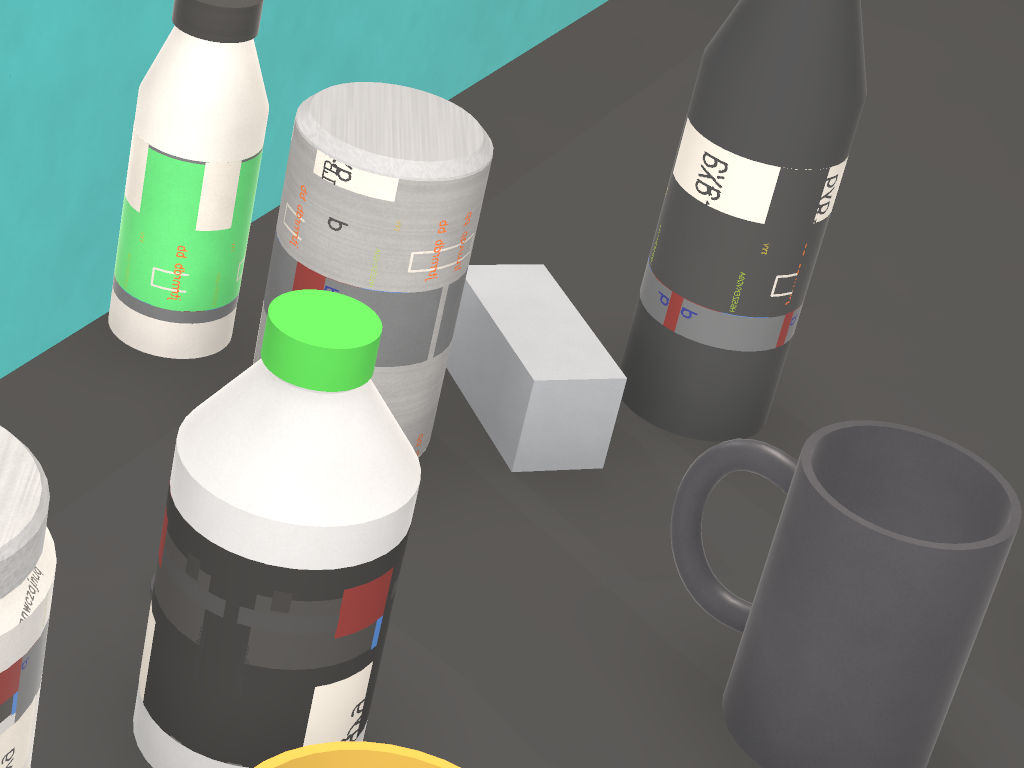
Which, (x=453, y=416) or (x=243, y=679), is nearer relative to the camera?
(x=243, y=679)

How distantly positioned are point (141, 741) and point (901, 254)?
1.659ft

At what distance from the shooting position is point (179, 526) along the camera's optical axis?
608 millimetres

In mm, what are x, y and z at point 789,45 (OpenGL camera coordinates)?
(95, 116, -787)

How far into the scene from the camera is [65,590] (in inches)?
27.74

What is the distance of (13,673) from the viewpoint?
0.521 metres

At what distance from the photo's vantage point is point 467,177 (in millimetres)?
740

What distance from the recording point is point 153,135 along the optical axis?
79.3 cm

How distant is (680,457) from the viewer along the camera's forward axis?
84.6 cm

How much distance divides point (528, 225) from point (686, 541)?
29.0 cm

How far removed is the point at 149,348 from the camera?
831 mm

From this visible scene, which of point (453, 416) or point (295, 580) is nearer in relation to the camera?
point (295, 580)

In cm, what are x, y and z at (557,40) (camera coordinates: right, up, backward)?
(2.3, 17.6, -117.3)

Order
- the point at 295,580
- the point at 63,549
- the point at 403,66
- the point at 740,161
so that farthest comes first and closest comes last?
the point at 403,66 → the point at 740,161 → the point at 63,549 → the point at 295,580

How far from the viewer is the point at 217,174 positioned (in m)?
0.797

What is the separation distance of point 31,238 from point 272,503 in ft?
2.338

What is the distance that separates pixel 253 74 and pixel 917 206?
407 mm

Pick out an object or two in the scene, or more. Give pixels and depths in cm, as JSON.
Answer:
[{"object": "can", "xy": [385, 226], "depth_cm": 73.6}, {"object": "bottle", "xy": [191, 183], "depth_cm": 79.7}]
